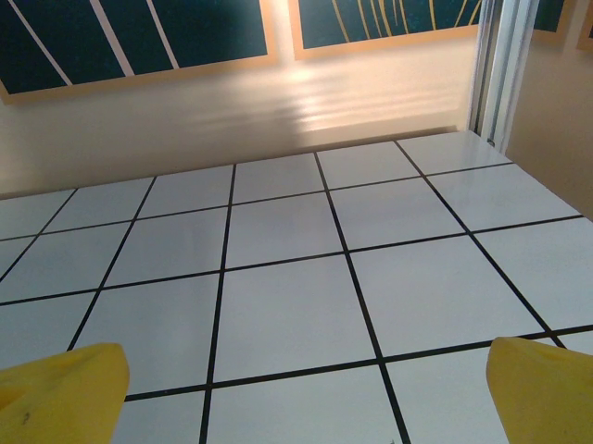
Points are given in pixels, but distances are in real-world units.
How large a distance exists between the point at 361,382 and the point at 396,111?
0.375 meters

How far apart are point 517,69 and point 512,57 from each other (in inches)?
0.59

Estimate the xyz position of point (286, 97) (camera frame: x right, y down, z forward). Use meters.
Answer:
(-0.012, -0.160, 0.455)

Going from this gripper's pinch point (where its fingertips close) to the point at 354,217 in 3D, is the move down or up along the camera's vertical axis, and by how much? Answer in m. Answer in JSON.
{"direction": "up", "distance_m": 0.042}

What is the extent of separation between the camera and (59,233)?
370 millimetres

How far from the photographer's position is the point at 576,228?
28.1cm

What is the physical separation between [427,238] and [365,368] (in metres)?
0.131

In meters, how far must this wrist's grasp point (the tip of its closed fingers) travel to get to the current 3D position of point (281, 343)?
0.141

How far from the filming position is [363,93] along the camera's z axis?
1.513 ft

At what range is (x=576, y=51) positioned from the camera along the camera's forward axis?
348 millimetres

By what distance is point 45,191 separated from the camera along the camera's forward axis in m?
0.491

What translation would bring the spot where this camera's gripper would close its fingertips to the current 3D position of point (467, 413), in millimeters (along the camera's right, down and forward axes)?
(83, 59, 87)

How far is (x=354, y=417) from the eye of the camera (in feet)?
0.608

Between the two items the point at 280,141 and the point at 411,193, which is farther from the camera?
the point at 280,141

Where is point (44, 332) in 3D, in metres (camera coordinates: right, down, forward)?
(-0.181, 0.077, 0.260)

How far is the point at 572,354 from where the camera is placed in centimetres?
7.7

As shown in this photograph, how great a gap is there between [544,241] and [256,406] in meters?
0.238

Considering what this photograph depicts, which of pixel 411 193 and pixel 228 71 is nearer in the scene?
pixel 411 193

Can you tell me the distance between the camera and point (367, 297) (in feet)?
0.823

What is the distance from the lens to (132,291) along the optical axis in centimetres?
28.4

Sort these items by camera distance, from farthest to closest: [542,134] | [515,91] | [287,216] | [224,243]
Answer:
[515,91]
[542,134]
[287,216]
[224,243]

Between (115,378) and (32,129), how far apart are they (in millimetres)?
482

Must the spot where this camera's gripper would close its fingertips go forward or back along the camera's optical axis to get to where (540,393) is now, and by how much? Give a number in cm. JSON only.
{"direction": "back", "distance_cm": 2.0}

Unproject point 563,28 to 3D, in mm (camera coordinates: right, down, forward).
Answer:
(266, -196, 360)

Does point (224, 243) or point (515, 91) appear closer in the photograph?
point (224, 243)

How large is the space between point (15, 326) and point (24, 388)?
0.844 ft

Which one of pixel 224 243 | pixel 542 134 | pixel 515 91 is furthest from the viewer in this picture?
pixel 515 91
